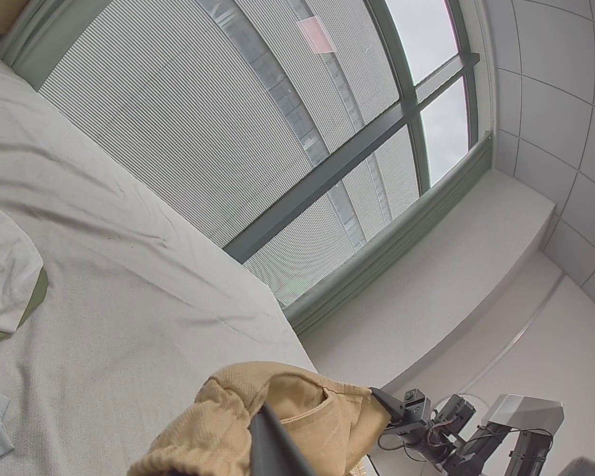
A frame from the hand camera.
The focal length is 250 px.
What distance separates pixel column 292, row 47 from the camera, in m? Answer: 1.120
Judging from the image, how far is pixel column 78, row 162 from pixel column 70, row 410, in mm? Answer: 665
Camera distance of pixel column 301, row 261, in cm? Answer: 181.1
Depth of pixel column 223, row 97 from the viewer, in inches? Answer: 42.1
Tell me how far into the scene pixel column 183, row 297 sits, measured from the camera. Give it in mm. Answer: 552
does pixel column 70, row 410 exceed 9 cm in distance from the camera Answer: Yes.
